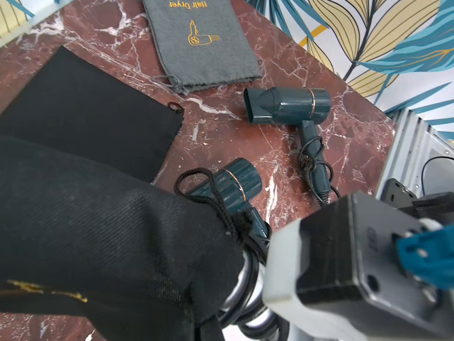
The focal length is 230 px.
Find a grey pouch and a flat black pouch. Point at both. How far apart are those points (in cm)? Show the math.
Grey pouch: at (199, 37), depth ≈ 48.9 cm
Flat black pouch: at (88, 111), depth ≈ 38.2 cm
Offset across the image ≈ 25.5 cm
Depth offset = 48.9 − 38.2 = 10.7 cm
Straight-line distance = √(offset across the image² + depth offset²) = √(25.5² + 10.7²) = 27.7 cm
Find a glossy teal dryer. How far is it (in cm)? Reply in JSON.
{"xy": [236, 186], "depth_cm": 34.1}
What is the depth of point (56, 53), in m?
0.40
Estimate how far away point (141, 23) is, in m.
0.47
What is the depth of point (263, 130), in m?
0.46
